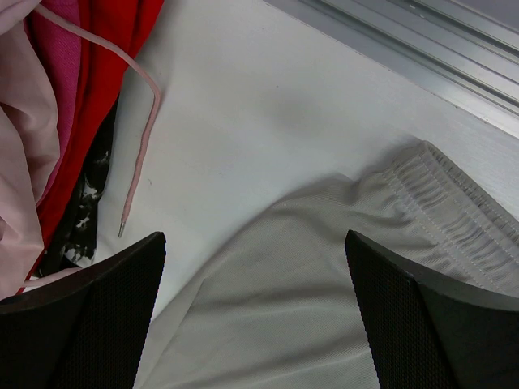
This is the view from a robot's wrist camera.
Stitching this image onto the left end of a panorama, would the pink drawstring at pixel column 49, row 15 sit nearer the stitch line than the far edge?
no
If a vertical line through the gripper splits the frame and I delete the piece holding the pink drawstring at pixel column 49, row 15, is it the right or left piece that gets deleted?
left
